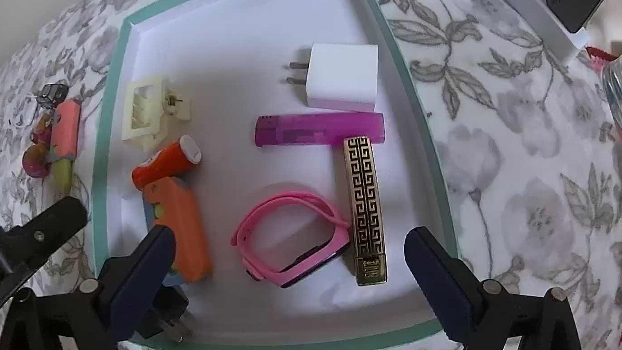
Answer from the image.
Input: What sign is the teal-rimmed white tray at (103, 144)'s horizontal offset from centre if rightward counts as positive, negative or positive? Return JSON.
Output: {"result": "negative"}
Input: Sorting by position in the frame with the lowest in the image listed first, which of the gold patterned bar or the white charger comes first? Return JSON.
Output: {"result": "the gold patterned bar"}
